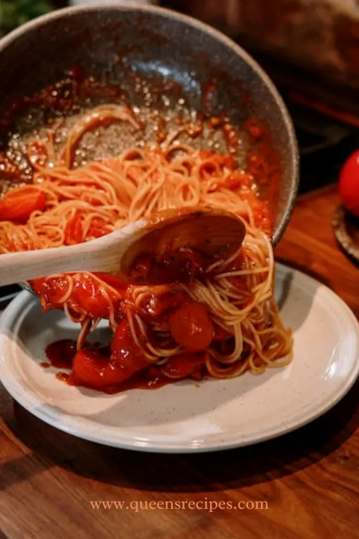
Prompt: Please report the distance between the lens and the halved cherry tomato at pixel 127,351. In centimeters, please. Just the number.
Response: 68.3

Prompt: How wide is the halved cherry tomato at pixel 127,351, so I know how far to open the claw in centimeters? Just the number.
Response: 1.9

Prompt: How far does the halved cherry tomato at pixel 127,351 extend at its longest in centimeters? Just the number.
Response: 3.4

